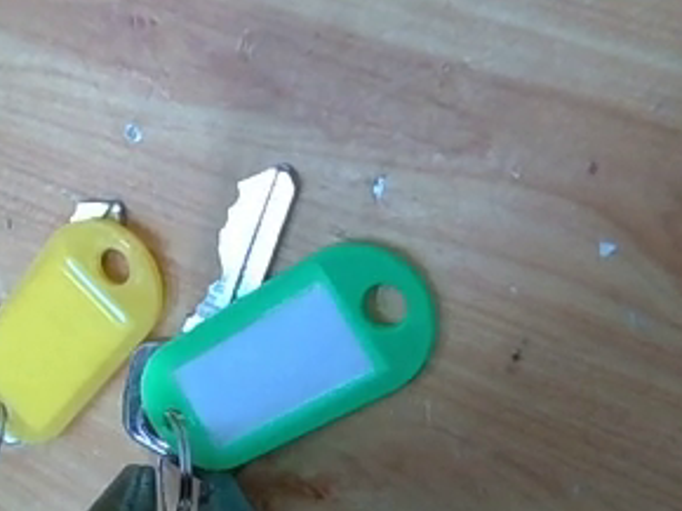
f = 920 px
Listing the green key tag at (304, 349) and the yellow-tagged key at (85, 307) by position from left to right, someone accidentally reversed the order. Which ended up last, the green key tag at (304, 349) or the yellow-tagged key at (85, 307)? Answer in JSON.
=> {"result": "the yellow-tagged key"}
Which way, right or left in the camera's view, would the yellow-tagged key at (85, 307) move if kicked on the side turned toward the green key tag at (304, 349)? Answer in JSON.
=> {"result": "left"}
